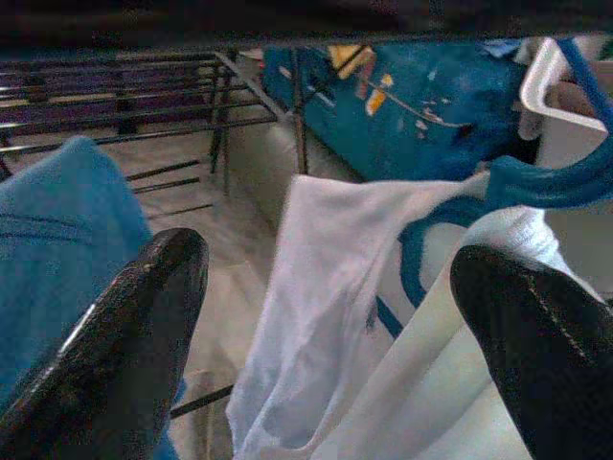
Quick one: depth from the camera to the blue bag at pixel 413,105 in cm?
56.8 centimeters.
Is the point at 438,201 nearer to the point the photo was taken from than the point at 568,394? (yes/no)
No.
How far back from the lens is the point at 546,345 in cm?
6.7 centimeters.
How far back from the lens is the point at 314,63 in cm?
71.1 centimeters.
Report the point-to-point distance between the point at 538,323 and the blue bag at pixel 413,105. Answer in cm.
54.8 centimeters.
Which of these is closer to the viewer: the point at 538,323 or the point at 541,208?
The point at 538,323.
